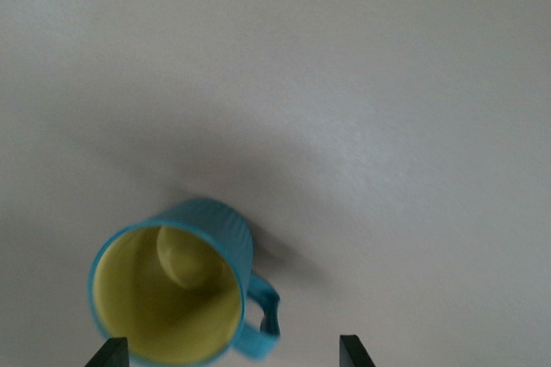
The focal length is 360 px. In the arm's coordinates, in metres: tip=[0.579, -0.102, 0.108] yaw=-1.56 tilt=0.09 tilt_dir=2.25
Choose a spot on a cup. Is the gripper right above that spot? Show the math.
Cup: pixel (172, 279)
Going straight down, the gripper lands at: (241, 311)
Offset right in the image ≈ -0.061 m
Offset up in the image ≈ -0.010 m, ignoring height (the point only appears above the landing spot because of the viewpoint)
Image right, in the arm's axes = (cos(yaw), sin(yaw)) = (cos(-1.56), sin(-1.56)) = (0.011, -1.000)
Image up, in the arm's axes = (-sin(yaw), cos(yaw)) = (1.000, 0.011)
Move = offset right × image right + offset up × image up = -0.061 × (0.011, -1.000) + (-0.010) × (1.000, 0.011) = (-0.011, 0.061) m
Goal = tip + move = (0.579, -0.102) + (-0.011, 0.061) = (0.568, -0.041) m
Length of the move = √((-0.011)² + 0.061²) = 0.062 m
Lined up (within 0.02 m)? 0.062 ≥ 0.02, so no
